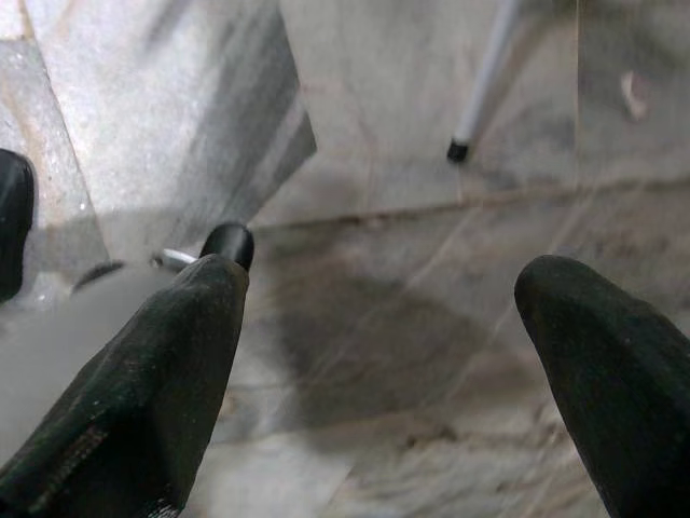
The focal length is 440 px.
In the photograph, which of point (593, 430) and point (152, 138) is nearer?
point (593, 430)

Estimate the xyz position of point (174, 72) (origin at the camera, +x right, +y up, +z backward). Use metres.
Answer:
(-0.230, 0.248, -0.592)

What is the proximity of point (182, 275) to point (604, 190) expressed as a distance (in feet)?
2.482

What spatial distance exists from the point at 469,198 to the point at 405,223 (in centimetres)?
10.5

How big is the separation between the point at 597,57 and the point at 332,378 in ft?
2.090

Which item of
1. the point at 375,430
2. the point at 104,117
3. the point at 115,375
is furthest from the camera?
the point at 375,430

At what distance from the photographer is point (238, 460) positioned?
2.215 ft

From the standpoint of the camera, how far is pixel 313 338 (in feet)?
2.156

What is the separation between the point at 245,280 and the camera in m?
0.103

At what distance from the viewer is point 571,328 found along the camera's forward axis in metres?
0.079

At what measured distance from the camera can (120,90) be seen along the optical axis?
58.5 centimetres

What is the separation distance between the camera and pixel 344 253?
0.646 m

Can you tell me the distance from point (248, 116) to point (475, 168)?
1.118ft

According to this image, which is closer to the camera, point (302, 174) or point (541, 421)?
point (302, 174)

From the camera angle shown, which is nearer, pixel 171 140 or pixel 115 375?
pixel 115 375

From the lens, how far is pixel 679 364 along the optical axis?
0.199ft

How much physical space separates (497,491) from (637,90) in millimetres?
698

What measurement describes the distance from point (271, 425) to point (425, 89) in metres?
0.555

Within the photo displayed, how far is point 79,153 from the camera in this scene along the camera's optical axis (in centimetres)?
58.7

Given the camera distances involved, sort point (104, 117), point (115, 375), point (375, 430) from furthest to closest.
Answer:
point (375, 430) > point (104, 117) > point (115, 375)

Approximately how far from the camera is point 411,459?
712 mm

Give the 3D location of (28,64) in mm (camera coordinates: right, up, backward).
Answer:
(-410, 249, -569)

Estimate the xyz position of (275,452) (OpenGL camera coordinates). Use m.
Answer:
(-0.105, -0.308, -0.680)
